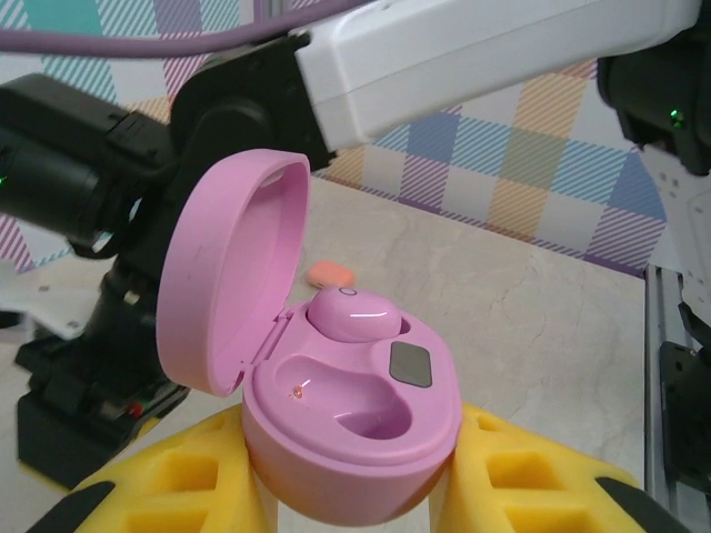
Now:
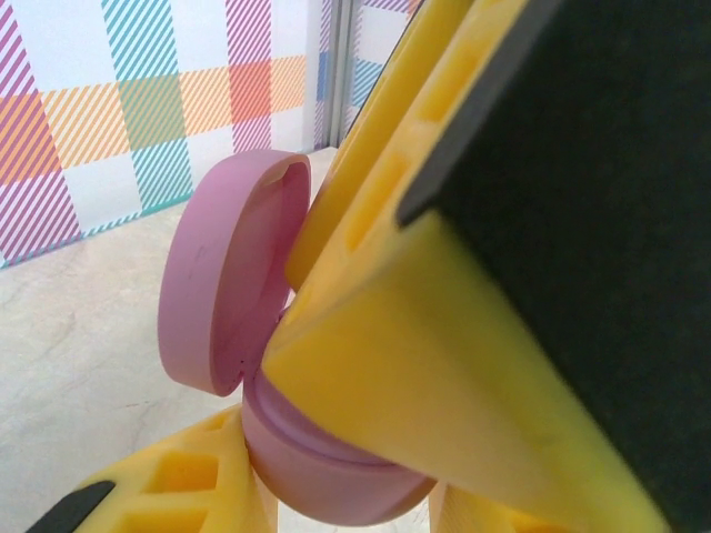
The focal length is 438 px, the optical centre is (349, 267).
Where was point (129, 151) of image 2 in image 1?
hidden
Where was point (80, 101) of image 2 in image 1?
hidden
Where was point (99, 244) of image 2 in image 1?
[51, 271]
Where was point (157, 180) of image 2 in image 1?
hidden
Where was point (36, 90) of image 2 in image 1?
out of view
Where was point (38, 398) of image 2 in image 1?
out of view
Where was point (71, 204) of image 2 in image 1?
[21, 236]
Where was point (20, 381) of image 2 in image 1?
out of view
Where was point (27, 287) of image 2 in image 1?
out of view
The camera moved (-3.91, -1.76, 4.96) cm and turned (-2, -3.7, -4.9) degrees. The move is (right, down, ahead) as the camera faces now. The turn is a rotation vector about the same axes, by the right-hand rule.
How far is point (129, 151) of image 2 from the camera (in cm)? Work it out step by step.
Match in image 1: hidden, so can't triangulate
Depth ≈ 57.0 cm
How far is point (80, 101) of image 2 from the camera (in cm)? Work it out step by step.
Match in image 1: hidden, so can't triangulate
Depth ≈ 49.7 cm
